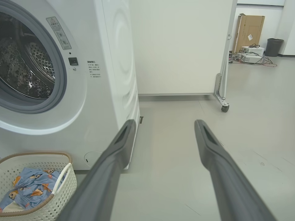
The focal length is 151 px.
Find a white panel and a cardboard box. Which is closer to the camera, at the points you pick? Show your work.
White panel: pixel (177, 46), depth: about 96.6 cm
Cardboard box: pixel (251, 29), depth: about 252.2 cm
Depths: 96.6 < 252.2
Answer: white panel
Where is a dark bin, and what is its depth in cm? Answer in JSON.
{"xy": [275, 46], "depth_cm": 244.5}
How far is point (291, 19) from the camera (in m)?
2.177
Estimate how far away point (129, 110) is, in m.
0.683
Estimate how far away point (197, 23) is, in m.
0.897
